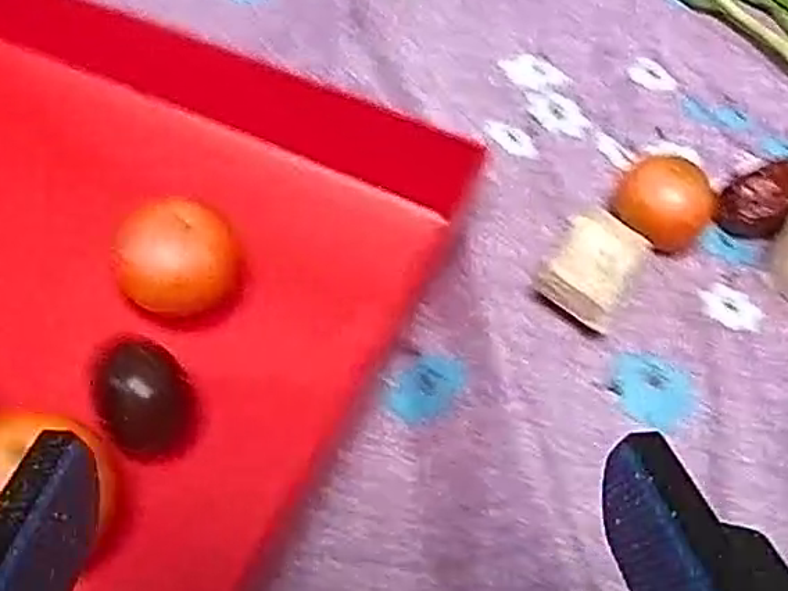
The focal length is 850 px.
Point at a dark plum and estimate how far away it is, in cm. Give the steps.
Pixel: (144, 393)
Endpoints: (115, 343), (172, 456)
Size in the image = sqrt((172 - 115)^2 + (456 - 343)^2) = 127 px
Physical size: about 3.0 cm
Distance = focal length * physical size / size in the image = 850 * 3.0 / 127 = 20.1 cm
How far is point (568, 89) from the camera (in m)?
0.339
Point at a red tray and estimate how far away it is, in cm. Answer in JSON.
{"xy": [218, 115], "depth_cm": 29.0}
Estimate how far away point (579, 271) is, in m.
0.234
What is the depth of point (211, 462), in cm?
20.1
